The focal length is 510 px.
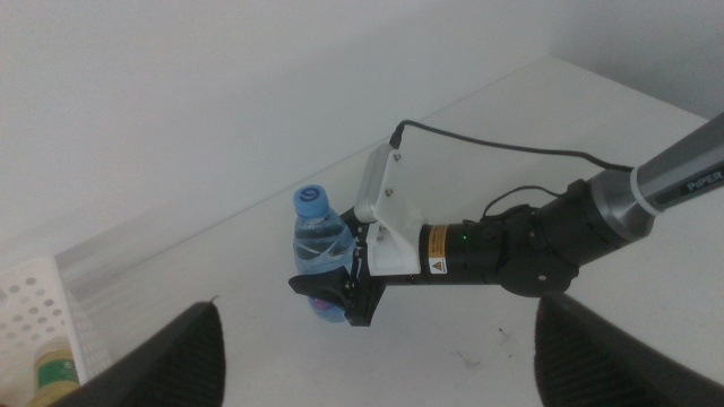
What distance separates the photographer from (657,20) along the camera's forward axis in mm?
865

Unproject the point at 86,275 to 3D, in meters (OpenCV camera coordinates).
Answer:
(-0.350, 0.092, 0.654)

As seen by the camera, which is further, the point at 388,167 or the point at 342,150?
the point at 342,150

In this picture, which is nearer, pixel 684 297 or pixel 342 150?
pixel 684 297

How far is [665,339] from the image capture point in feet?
1.602

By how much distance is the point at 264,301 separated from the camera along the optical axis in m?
0.605

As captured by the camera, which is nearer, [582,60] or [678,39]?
[678,39]

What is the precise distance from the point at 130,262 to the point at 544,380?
66.5 cm

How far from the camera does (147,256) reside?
0.689 meters

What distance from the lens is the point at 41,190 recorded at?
0.565 meters

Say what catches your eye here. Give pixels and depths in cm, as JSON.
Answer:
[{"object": "yellow bottle", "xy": [51, 380], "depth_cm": 50.0}]

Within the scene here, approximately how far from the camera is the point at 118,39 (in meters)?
0.523

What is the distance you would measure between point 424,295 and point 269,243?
0.735 ft

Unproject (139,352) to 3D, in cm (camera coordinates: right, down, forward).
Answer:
(-4.0, 2.7, 9.2)

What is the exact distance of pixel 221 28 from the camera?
576 mm

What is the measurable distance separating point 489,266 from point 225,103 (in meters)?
0.386

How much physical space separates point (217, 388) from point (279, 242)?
56.6 centimetres

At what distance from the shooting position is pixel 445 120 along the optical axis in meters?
0.803
